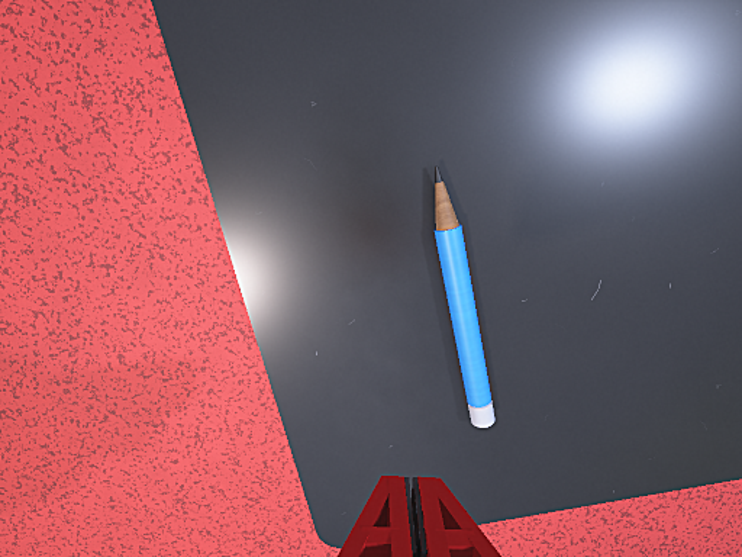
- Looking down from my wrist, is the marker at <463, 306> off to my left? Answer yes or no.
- No
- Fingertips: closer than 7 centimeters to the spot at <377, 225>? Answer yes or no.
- No
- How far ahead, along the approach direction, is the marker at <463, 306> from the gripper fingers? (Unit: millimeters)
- 104 millimeters.
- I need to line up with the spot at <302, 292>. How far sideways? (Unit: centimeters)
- 4.1 centimeters to the left, roughly.
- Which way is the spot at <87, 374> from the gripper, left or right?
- Looks like left.
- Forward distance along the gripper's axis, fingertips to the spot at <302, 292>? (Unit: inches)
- 4.5 inches.
